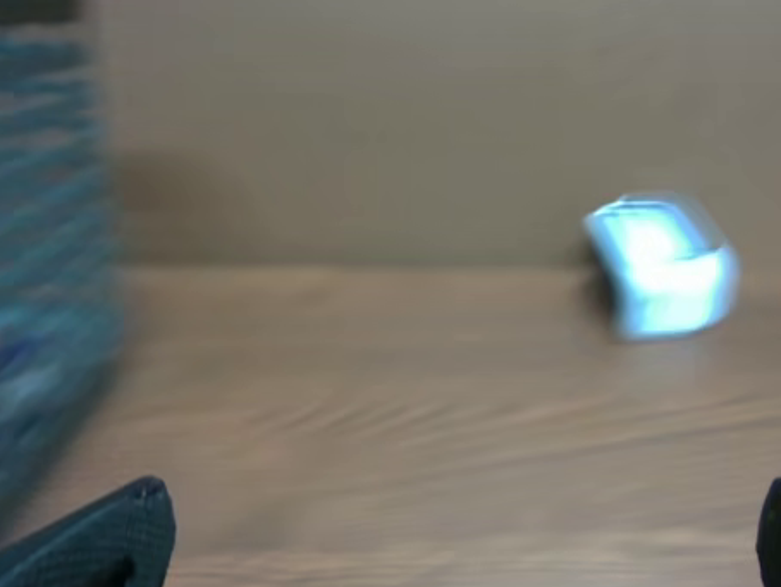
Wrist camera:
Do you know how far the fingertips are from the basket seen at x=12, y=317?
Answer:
Roughly 28.4 centimetres
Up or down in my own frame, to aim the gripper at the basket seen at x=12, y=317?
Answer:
Down
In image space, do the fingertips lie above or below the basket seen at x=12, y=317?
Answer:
Below
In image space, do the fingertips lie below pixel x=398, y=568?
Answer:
No
